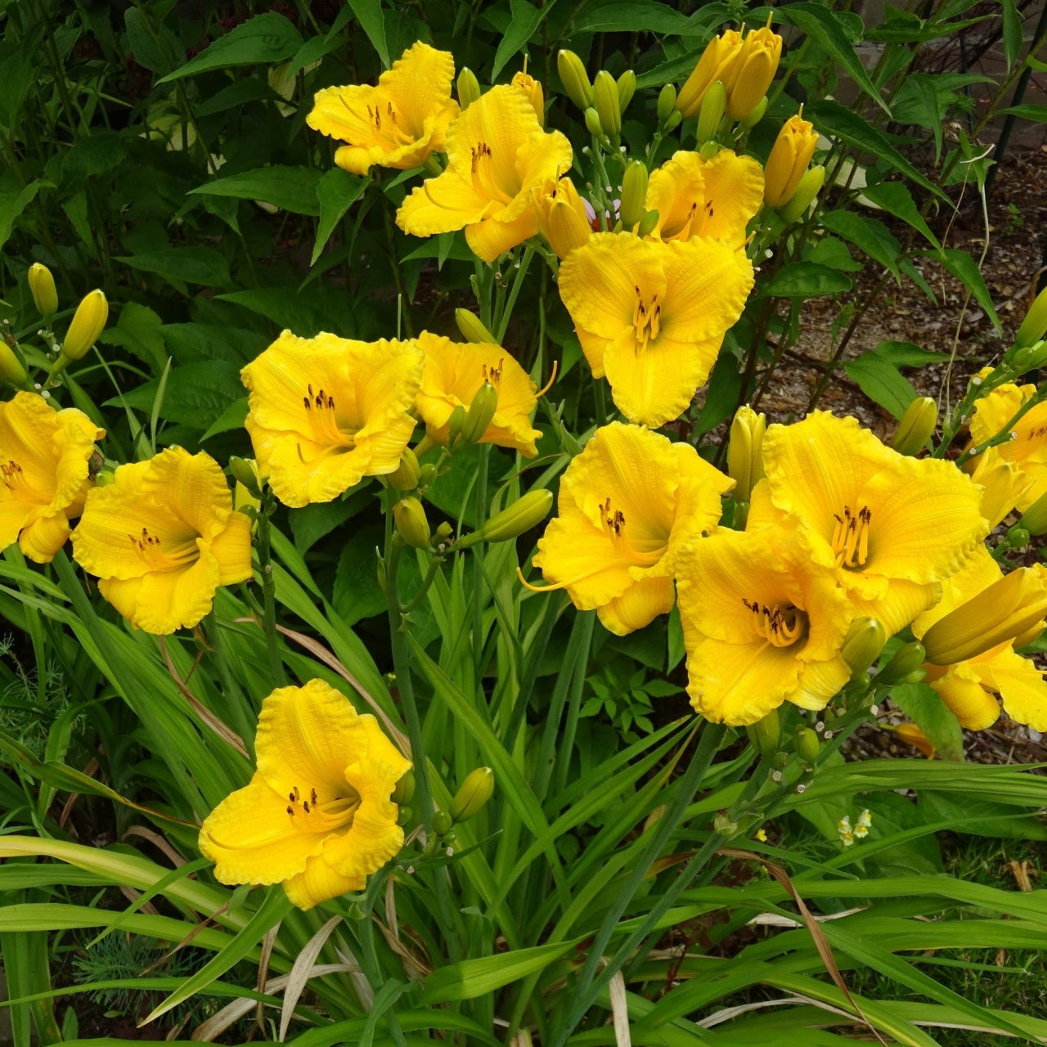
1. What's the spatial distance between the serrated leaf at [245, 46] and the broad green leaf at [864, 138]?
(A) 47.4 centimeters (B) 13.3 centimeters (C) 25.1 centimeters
A
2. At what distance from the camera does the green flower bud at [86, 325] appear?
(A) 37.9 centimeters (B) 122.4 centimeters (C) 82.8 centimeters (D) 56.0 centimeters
C
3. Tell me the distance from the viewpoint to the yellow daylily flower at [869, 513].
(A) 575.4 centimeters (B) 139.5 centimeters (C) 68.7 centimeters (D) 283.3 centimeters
C
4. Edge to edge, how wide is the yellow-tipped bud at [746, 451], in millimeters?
19 millimeters
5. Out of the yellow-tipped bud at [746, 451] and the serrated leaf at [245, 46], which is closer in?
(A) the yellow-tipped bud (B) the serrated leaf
A
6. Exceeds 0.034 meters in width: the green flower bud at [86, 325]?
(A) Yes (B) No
B
